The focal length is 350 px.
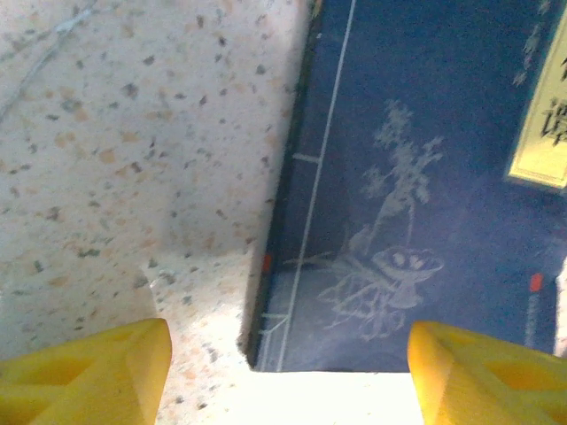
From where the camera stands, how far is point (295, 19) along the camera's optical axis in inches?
3.97

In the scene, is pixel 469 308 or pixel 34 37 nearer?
pixel 34 37

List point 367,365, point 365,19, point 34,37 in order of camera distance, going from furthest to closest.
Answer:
point 367,365 → point 365,19 → point 34,37

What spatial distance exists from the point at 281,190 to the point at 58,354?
0.068 m

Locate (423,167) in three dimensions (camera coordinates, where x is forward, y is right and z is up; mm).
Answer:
(115, 47, 15)

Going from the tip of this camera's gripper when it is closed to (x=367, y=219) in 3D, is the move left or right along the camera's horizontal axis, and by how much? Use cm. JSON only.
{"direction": "right", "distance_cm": 2.6}

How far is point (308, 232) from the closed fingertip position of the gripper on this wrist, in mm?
32

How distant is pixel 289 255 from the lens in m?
0.106

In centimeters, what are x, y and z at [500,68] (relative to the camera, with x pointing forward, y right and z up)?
(11.7, 7.5, 4.9)

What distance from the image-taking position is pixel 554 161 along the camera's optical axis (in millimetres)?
131

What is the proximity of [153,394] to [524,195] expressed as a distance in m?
0.143

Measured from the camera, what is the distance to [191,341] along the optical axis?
0.350ft

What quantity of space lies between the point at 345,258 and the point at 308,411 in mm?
64

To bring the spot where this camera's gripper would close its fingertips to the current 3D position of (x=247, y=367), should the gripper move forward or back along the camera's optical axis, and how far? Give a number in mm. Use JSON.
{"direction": "forward", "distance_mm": 23}

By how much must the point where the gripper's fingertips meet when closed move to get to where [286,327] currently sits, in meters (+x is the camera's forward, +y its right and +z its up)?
(0.017, 0.000, -0.003)

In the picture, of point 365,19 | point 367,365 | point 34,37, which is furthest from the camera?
point 367,365

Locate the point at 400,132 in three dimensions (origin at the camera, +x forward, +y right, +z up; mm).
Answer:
(110, 38, 26)

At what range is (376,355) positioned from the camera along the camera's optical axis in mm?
122

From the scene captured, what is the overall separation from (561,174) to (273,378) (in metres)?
0.135

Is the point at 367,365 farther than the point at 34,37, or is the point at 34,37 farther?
the point at 367,365

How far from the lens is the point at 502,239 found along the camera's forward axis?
0.433 feet

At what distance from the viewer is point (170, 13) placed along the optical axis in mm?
88

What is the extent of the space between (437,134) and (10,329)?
13.6 cm

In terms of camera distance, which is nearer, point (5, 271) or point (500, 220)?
point (5, 271)

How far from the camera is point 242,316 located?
0.112 m

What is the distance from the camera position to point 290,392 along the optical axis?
0.125 meters
